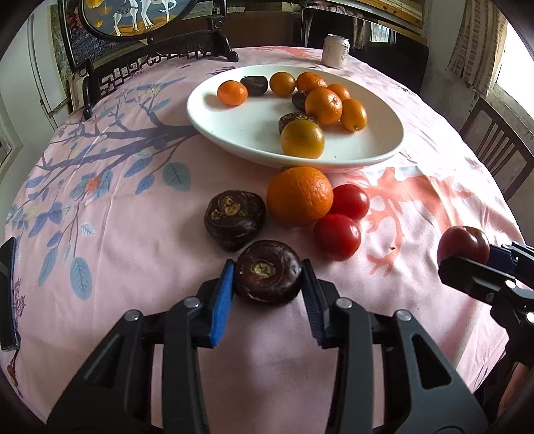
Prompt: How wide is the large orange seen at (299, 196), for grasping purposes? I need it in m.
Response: ~0.043 meters

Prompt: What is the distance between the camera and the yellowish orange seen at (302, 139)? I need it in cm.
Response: ~14.8 centimeters

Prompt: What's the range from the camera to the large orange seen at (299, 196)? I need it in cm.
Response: ~11.9 centimeters

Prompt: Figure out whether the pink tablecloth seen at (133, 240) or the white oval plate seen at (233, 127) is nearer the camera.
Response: The pink tablecloth

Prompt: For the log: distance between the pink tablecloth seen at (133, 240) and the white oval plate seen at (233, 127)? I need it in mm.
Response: ~147 millimeters

